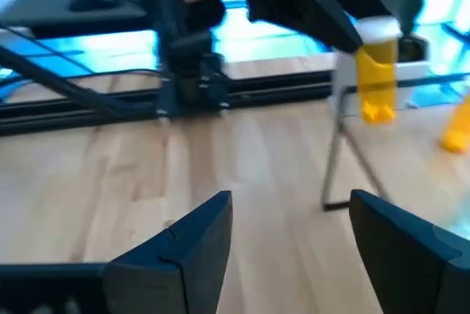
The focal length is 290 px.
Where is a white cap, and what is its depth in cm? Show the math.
Location: (377, 28)
Endpoints: (358, 33), (400, 24)
Span in pixels = √((400 - 358)² + (33 - 24)²) = 43 px
Actual span ≈ 2.6 cm
Distance = focal length × actual span / span in pixels = 290 × 2.6 / 43 = 17.5 cm
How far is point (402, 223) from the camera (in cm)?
7.6
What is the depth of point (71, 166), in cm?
43.5
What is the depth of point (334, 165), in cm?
43.8
